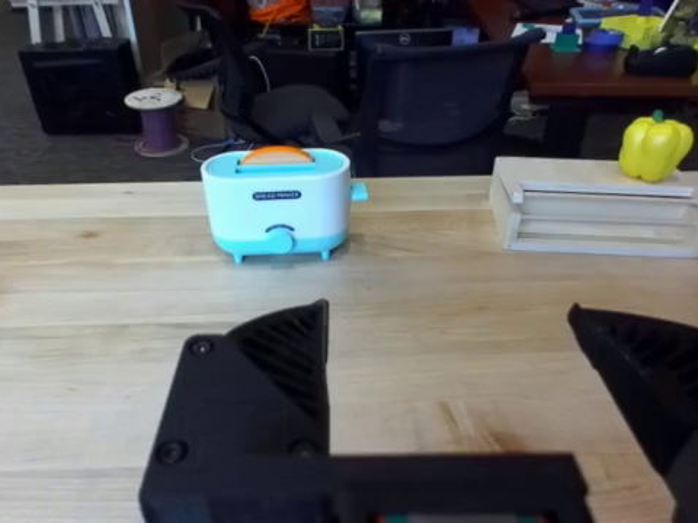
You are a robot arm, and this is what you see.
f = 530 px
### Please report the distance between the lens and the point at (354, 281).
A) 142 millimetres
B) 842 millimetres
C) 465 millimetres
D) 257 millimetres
C) 465 millimetres

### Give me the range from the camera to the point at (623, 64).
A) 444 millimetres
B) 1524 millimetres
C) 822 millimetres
B) 1524 millimetres

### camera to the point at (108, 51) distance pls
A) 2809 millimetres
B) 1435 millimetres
A) 2809 millimetres

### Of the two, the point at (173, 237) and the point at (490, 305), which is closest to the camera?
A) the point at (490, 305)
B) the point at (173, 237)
A) the point at (490, 305)

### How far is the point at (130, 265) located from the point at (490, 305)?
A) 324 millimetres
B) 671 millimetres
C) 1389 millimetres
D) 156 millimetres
A) 324 millimetres

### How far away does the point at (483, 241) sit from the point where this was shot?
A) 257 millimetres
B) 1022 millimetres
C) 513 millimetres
C) 513 millimetres

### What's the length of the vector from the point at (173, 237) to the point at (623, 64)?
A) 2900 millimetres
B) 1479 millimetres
B) 1479 millimetres

